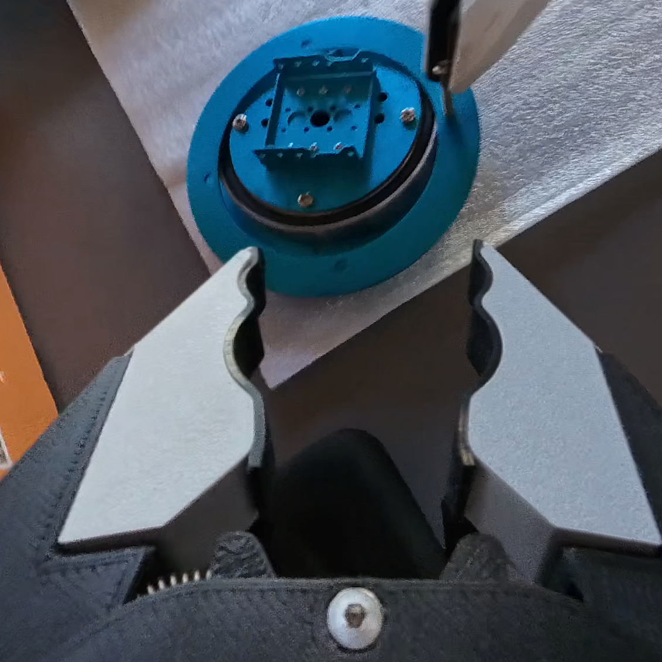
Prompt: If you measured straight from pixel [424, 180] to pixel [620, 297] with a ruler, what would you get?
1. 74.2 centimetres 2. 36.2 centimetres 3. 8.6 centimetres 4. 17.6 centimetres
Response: 3

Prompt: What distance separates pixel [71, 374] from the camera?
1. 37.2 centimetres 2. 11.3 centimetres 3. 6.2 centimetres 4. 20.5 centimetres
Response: 4

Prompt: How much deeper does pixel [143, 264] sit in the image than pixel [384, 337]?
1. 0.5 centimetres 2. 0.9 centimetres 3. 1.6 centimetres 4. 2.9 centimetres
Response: 4

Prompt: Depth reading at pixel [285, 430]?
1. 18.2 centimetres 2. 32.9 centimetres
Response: 1

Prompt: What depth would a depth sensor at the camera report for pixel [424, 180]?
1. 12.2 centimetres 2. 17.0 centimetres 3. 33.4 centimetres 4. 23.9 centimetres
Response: 2

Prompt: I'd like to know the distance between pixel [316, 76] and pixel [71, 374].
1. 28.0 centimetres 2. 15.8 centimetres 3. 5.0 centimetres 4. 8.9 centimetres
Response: 2

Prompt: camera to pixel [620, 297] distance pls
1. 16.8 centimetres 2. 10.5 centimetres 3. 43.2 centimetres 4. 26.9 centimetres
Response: 1

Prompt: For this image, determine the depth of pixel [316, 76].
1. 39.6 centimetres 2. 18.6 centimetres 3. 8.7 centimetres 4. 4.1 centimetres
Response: 2

